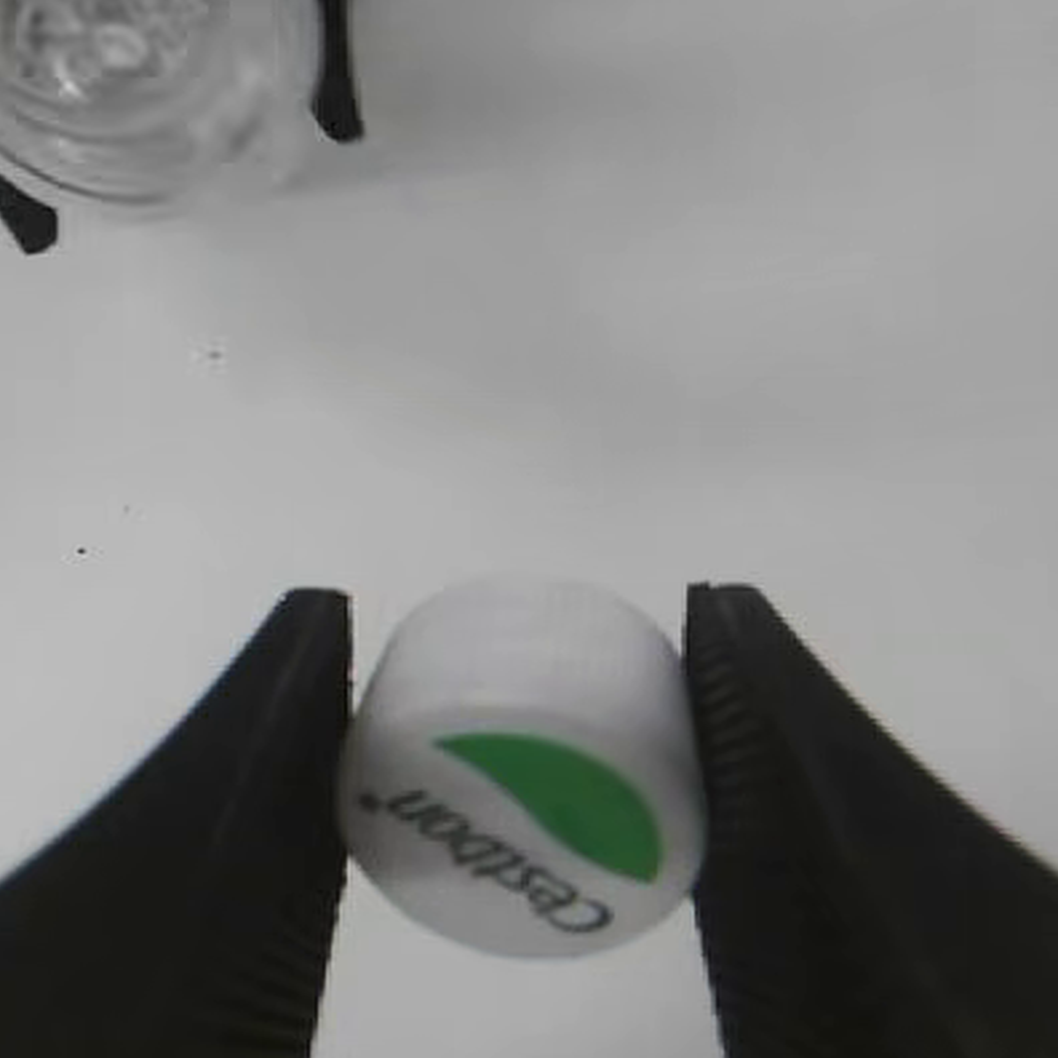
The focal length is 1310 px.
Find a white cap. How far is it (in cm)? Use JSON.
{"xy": [516, 773], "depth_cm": 9.6}
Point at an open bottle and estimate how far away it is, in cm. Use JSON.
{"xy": [121, 12], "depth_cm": 19.5}
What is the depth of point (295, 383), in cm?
30.9
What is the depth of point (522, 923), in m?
0.103
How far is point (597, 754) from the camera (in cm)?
9.5
